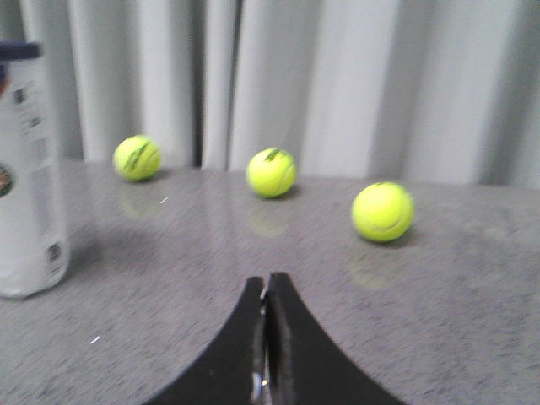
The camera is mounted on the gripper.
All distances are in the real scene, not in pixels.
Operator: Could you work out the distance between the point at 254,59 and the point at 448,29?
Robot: 28.3 centimeters
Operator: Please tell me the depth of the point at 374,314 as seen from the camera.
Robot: 36.9 centimeters
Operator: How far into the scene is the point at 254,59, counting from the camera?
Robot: 63.1 centimeters
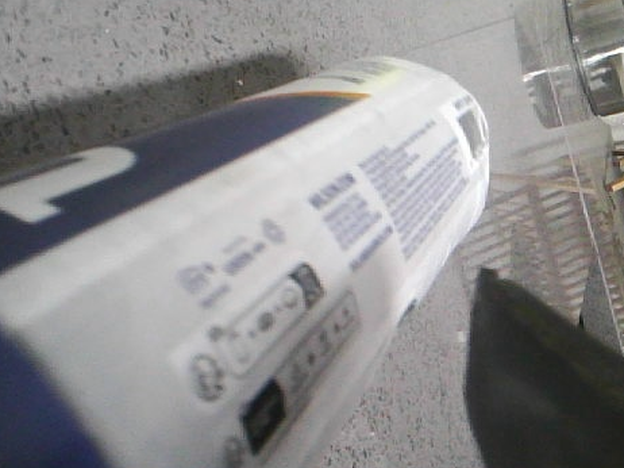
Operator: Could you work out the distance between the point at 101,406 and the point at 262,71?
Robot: 18.0 centimeters
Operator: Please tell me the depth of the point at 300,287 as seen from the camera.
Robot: 10.7 centimeters
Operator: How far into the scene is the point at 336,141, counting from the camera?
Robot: 13.4 centimeters
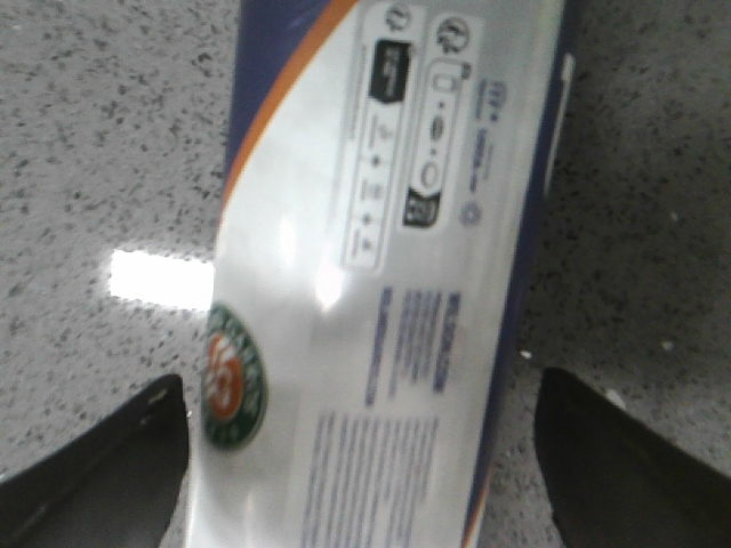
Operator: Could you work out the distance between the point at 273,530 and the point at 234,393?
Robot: 2.7 centimeters
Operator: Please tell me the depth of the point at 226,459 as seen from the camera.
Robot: 11.3 centimeters
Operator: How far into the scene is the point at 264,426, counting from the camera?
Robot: 10.8 centimeters
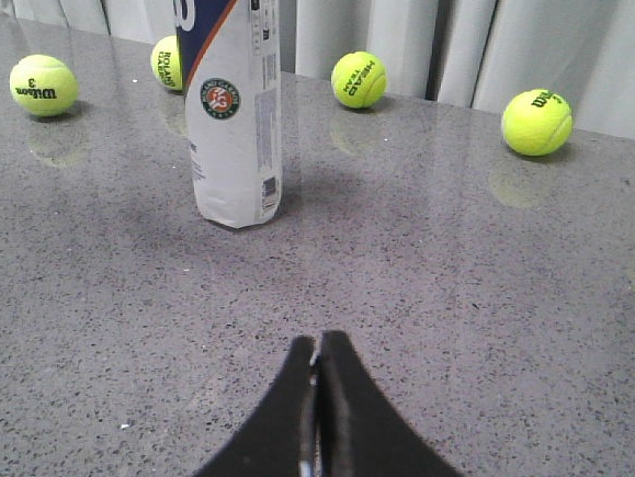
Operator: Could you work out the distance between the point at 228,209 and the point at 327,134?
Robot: 21.9 centimeters
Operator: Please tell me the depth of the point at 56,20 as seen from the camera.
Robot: 94.5 centimeters
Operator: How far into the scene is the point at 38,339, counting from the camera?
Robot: 34.6 centimeters
